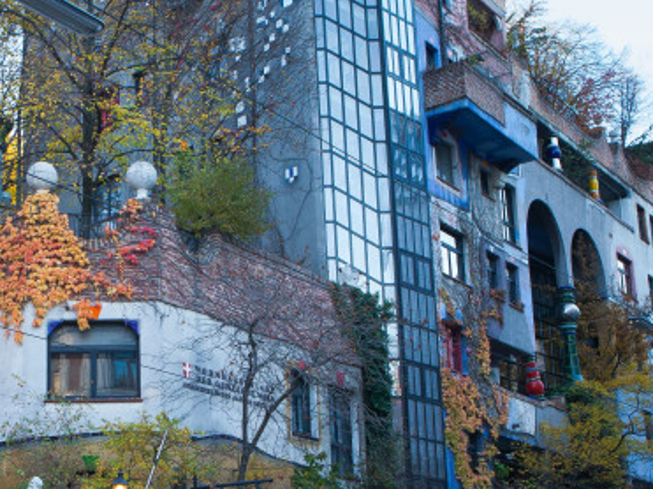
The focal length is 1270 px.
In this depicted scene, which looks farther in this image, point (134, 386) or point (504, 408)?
point (504, 408)

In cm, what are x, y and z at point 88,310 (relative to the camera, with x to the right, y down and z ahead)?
(-491, 135, 2605)

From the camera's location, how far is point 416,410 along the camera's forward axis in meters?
33.2

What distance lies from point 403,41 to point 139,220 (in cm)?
1346

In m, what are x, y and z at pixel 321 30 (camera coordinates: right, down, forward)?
(-0.21, -5.64, 34.66)

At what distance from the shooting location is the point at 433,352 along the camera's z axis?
114ft

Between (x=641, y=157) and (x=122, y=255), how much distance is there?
3426 cm

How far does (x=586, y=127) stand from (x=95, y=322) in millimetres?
29896

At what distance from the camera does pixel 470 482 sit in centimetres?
3445

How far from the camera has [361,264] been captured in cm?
3348

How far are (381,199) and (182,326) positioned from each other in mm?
9837

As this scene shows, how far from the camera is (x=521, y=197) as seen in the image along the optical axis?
139ft

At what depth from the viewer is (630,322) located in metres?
45.2

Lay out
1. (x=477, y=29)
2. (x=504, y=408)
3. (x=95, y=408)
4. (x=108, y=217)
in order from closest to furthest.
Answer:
(x=95, y=408), (x=108, y=217), (x=504, y=408), (x=477, y=29)

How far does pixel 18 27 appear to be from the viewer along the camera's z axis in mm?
36634

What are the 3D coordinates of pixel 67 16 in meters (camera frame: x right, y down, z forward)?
(-3.22, -2.86, 15.83)

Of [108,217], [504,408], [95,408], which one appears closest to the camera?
[95,408]

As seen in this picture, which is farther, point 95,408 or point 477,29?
point 477,29

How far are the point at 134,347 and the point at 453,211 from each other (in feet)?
46.6

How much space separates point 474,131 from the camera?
38.7 metres

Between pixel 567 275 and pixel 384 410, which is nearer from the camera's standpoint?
pixel 384 410

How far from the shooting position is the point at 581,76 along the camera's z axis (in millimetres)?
53406

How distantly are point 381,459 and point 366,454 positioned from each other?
39 centimetres
